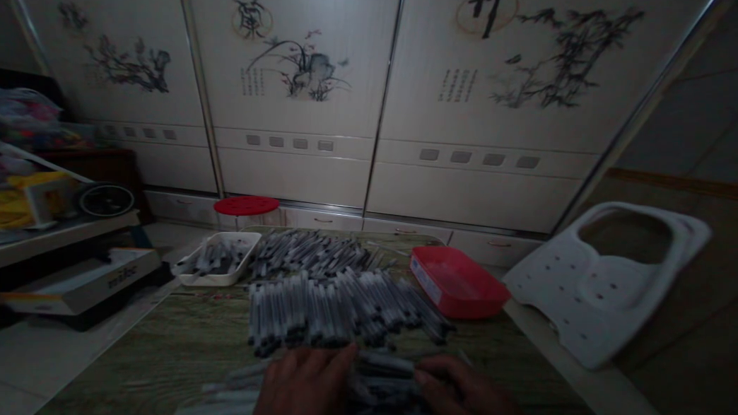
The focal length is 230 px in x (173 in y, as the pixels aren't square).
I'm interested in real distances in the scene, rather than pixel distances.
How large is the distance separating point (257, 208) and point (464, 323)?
1.08 m

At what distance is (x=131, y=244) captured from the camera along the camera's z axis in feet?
3.69

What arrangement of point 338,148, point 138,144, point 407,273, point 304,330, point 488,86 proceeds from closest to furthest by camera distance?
1. point 304,330
2. point 407,273
3. point 488,86
4. point 338,148
5. point 138,144

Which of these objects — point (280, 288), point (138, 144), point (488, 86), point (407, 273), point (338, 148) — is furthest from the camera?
point (138, 144)

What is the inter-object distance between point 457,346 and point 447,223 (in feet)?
3.41

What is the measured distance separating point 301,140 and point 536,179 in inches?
49.18

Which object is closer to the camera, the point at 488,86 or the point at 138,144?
the point at 488,86

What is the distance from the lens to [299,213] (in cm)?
142.4

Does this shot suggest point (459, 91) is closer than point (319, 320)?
No

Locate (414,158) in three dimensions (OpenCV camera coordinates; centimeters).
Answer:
(22.5, -33.5, 118.5)

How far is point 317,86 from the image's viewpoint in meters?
1.07

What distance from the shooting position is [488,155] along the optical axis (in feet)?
3.76

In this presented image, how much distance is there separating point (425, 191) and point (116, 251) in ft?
5.51

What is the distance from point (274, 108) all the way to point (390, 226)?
3.588 feet

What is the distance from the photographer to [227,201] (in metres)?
1.17

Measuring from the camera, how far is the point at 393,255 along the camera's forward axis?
670mm

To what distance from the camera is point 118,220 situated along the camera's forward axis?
96.8cm

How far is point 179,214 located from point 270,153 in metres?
1.06

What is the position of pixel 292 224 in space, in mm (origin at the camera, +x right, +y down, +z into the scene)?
(-515, 153, 1463)

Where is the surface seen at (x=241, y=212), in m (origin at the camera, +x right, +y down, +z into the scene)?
(-0.673, 0.037, 1.123)

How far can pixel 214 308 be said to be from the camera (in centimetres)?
40.6

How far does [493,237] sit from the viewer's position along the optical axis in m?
1.41
